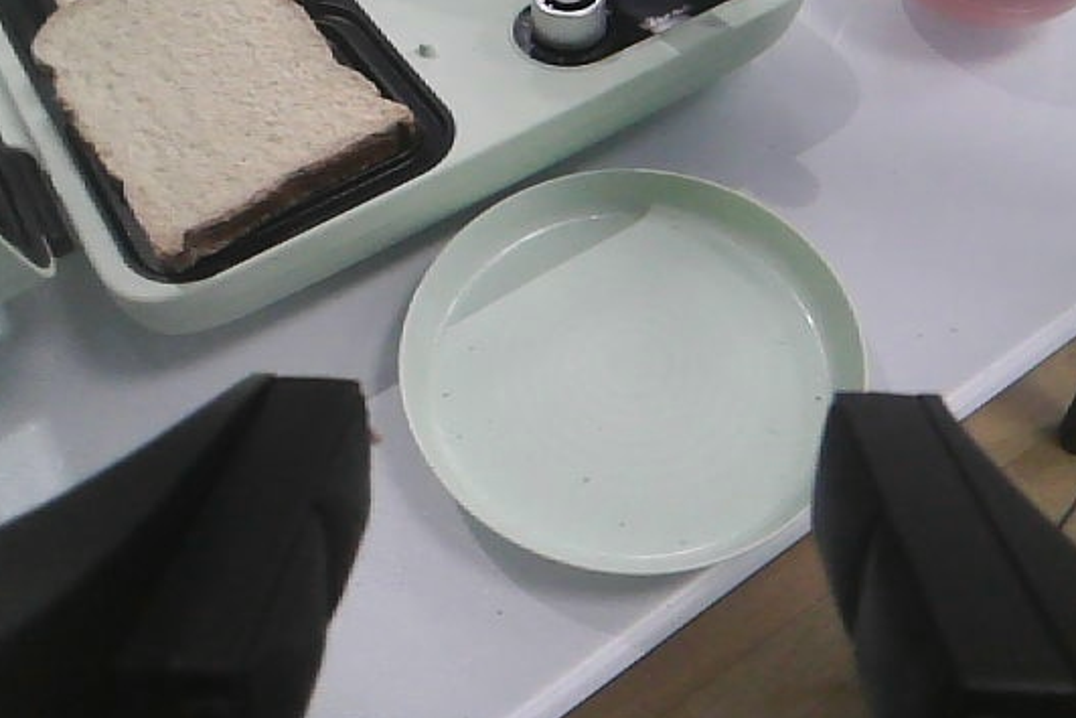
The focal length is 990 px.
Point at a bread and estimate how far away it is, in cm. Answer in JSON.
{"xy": [199, 80], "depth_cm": 39.9}
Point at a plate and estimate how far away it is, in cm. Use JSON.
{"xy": [631, 343], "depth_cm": 41.2}
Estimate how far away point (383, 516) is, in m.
0.369
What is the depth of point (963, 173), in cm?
48.3
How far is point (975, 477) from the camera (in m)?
0.093
